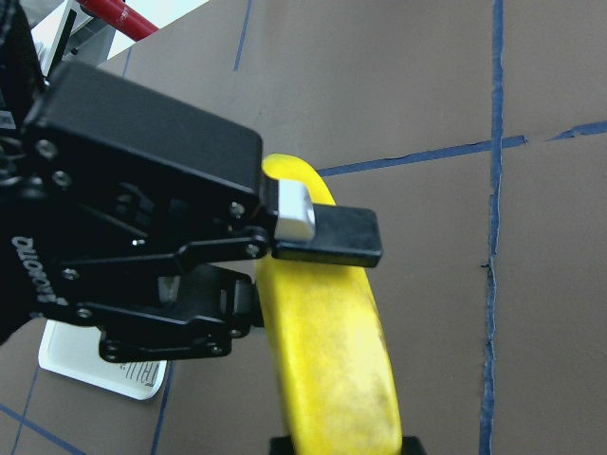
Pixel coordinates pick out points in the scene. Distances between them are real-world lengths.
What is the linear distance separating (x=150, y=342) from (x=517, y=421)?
27.6cm

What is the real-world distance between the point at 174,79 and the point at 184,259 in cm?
75.6

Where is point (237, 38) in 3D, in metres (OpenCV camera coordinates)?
(-0.110, -0.308, 0.720)

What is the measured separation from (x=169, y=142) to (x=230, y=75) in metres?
0.622

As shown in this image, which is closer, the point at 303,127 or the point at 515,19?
the point at 515,19

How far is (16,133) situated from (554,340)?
0.348 metres

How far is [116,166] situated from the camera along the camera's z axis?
0.116 metres

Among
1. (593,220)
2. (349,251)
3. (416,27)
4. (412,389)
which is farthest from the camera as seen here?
(416,27)

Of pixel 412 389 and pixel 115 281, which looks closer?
pixel 115 281

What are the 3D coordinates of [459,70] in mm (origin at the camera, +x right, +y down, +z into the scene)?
(155, -156, 438)

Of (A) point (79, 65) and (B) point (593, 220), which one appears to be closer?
(A) point (79, 65)

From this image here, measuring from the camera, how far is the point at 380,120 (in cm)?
48.2

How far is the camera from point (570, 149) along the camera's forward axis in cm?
35.2

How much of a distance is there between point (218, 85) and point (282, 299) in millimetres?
634

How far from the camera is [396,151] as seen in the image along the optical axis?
17.96 inches

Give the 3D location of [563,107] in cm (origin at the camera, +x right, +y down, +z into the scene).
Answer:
(21.6, -9.9, 36.5)

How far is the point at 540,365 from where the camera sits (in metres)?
0.320

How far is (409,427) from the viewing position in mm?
364

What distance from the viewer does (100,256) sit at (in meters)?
0.140

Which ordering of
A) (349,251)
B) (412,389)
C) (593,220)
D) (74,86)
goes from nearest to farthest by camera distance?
1. (74,86)
2. (349,251)
3. (593,220)
4. (412,389)

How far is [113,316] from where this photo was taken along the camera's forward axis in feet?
0.528

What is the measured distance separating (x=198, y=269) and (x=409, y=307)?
0.263 meters

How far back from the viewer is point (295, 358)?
13.3cm
